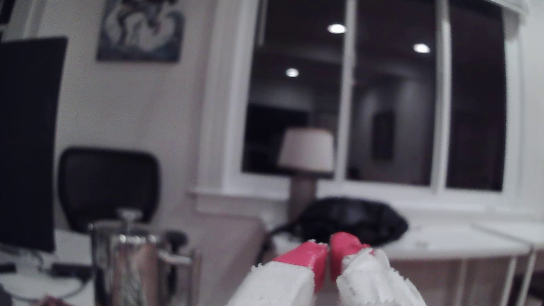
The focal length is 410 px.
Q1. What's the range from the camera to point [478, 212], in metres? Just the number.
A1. 1.96

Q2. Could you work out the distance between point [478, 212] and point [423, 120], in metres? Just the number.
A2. 0.61

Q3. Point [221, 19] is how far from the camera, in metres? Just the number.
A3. 1.77

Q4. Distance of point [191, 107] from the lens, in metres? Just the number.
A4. 1.82

